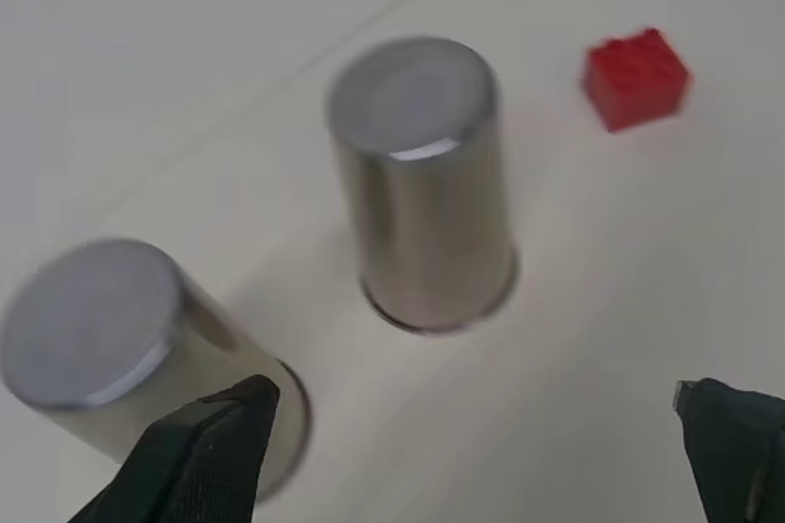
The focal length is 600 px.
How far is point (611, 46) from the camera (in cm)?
22.9
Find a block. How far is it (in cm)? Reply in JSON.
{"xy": [635, 81], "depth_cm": 22.1}
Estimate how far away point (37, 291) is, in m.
0.145
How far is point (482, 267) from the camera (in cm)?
19.5
